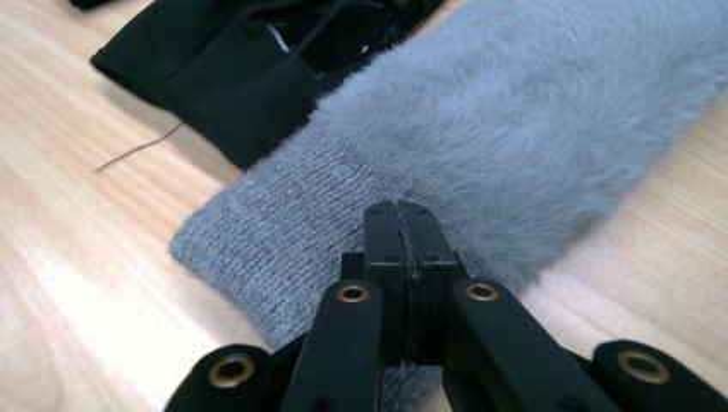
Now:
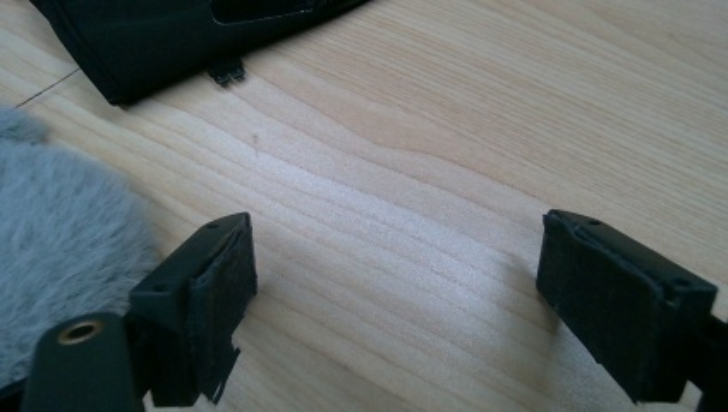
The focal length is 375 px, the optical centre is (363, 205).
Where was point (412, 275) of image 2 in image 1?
hidden
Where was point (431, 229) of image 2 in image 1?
hidden
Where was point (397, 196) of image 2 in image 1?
hidden
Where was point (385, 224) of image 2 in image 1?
hidden
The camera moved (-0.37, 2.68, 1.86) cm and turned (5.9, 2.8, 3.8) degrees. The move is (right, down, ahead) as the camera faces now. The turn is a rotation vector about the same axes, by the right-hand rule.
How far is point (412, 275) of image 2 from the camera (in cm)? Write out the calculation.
In image 1: hidden, so can't triangulate
Estimated depth ≈ 10.8 cm
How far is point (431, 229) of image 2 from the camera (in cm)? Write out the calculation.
In image 1: hidden, so can't triangulate
Estimated depth ≈ 11.5 cm
